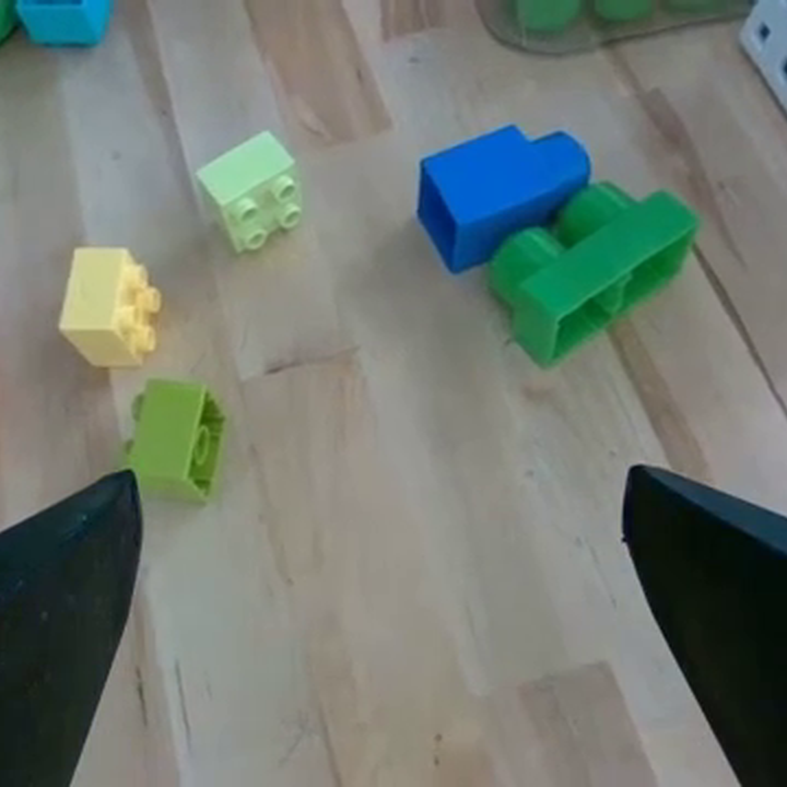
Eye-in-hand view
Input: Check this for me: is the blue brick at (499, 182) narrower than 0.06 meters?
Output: Yes
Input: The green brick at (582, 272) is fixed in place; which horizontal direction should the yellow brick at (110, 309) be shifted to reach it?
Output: Right
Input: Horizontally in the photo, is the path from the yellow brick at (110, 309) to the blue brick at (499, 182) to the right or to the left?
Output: Right
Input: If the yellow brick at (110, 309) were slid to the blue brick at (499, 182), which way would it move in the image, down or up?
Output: Up
